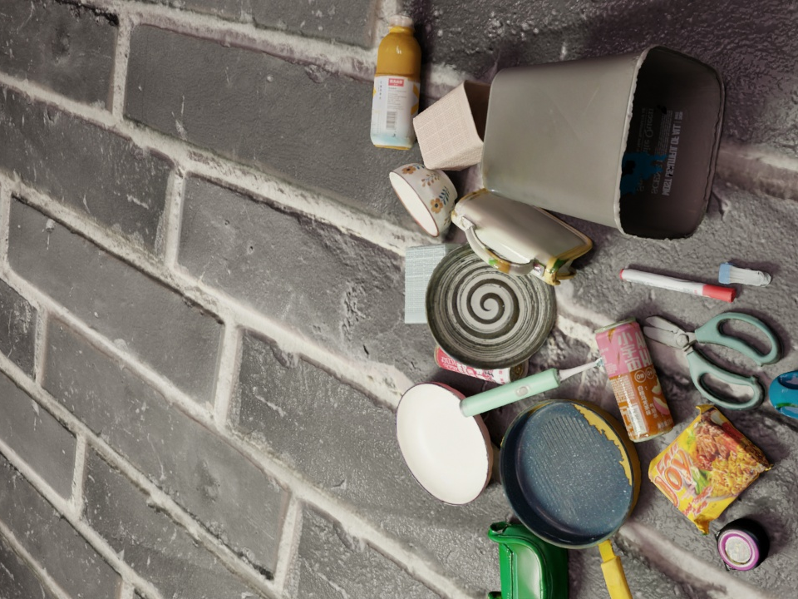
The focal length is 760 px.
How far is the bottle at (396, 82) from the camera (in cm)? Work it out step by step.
Edge pixels: (402, 15), (391, 149)
Actual size across the view ≈ 19.8 cm
Size in pixels = sqrt((402 - 391)^2 + (149 - 15)^2) = 134 px
Distance from the camera = focal length * actual size / size in pixels = 760 * 19.8 / 134 = 112.3 cm
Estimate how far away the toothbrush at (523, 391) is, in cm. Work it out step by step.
Edge pixels: (460, 410), (602, 361)
Actual size across the view ≈ 20.1 cm
Size in pixels = sqrt((602 - 460)^2 + (410 - 361)^2) = 150 px
Distance from the camera = focal length * actual size / size in pixels = 760 * 20.1 / 150 = 101.8 cm
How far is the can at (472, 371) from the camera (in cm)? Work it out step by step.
Edge pixels: (434, 357), (527, 373)
Actual size across the view ≈ 13.5 cm
Size in pixels = sqrt((527 - 434)^2 + (373 - 357)^2) = 94 px
Distance from the camera = focal length * actual size / size in pixels = 760 * 13.5 / 94 = 109.1 cm
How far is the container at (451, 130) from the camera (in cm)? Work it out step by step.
Edge pixels: (464, 81), (463, 169)
Actual size across the view ≈ 12.2 cm
Size in pixels = sqrt((464 - 463)^2 + (169 - 81)^2) = 88 px
Distance from the camera = focal length * actual size / size in pixels = 760 * 12.2 / 88 = 105.4 cm
